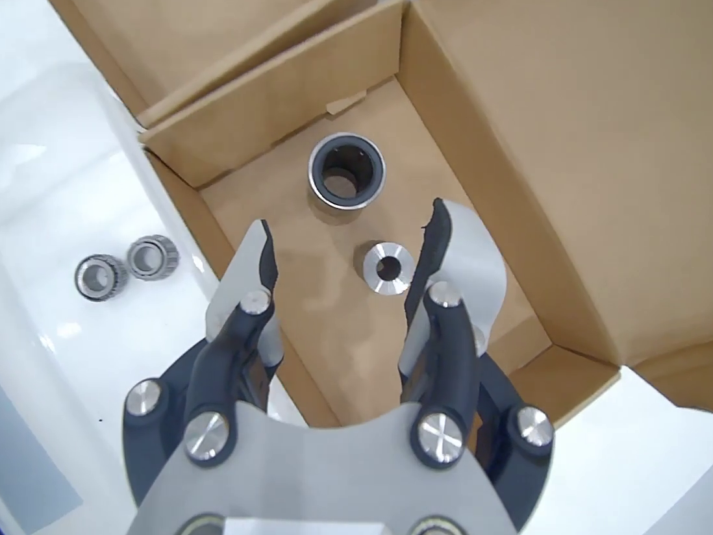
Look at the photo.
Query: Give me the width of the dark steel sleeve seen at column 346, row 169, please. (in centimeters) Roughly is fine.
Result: 5 centimeters
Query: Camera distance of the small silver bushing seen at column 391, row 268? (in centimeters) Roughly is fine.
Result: 22 centimeters
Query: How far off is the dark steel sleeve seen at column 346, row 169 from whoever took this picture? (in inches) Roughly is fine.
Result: 10 inches
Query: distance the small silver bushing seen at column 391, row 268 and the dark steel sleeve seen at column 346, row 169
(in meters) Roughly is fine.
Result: 0.08 meters
